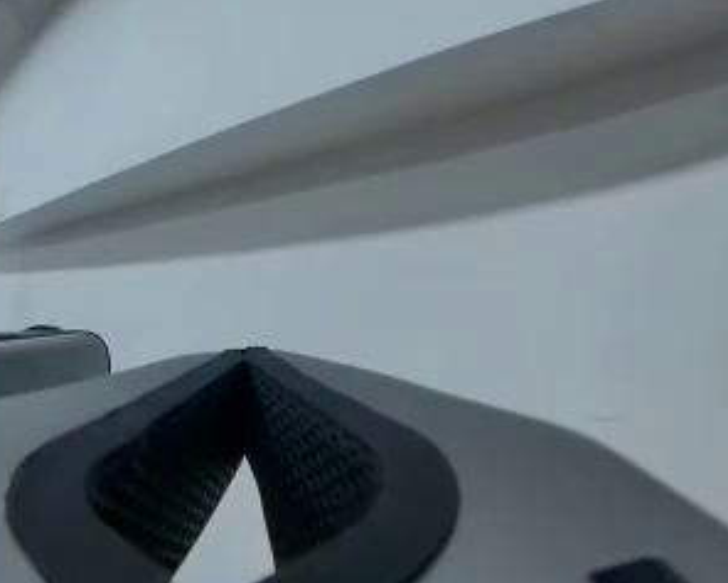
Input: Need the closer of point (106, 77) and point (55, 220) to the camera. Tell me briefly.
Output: Point (106, 77) is the nearer one.
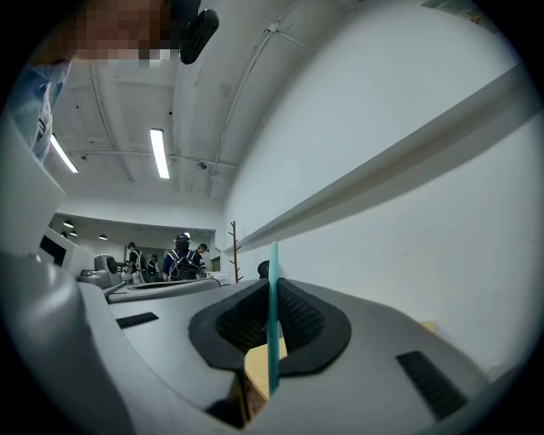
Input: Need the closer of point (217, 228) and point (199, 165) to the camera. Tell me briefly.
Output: Point (199, 165) is the nearer one.
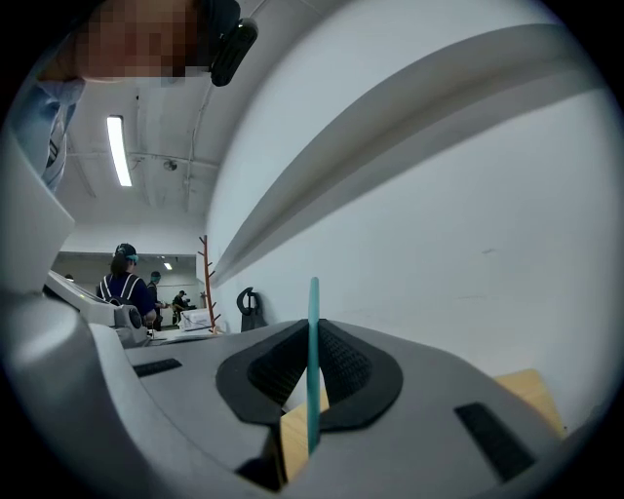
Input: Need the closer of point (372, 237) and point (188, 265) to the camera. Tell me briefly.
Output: Point (372, 237) is the nearer one.
